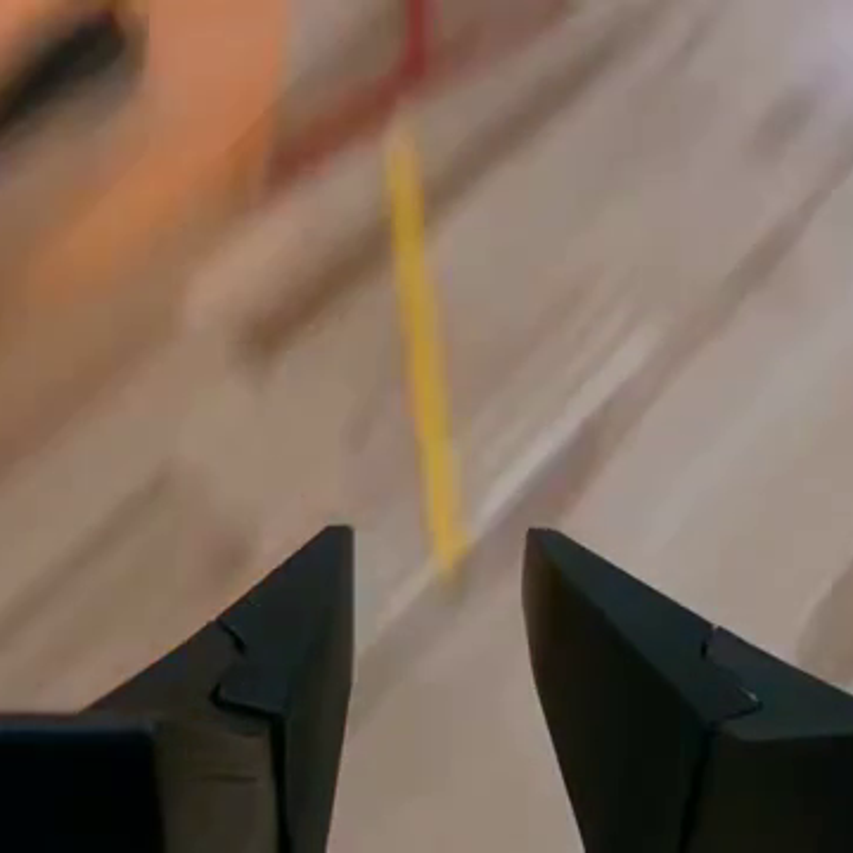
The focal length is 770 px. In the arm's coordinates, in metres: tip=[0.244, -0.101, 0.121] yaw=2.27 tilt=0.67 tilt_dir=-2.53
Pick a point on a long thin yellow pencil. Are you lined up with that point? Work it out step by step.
Long thin yellow pencil: at (406, 176)
Spot straight below the gripper: (384, 633)
Gap right in the picture: about 0.008 m
Gap up in the picture: about 0.166 m
Picture right, in the arm's axes = (cos(yaw), sin(yaw)) = (cos(2.27), sin(2.27)) = (-0.644, 0.765)
Picture up, in the arm's axes = (-sin(yaw), cos(yaw)) = (-0.765, -0.644)
Move = gap right * picture right + gap up * picture up = 0.008 * (-0.644, 0.765) + 0.166 * (-0.765, -0.644) = (-0.132, -0.101) m
New position = tip + move = (0.244, -0.101) + (-0.132, -0.101) = (0.112, -0.202) m
Length of the move = sqrt((-0.132)^2 + (-0.101)^2) = 0.166 m
Lined up (within 0.02 m)? 0.166 >= 0.02, so no
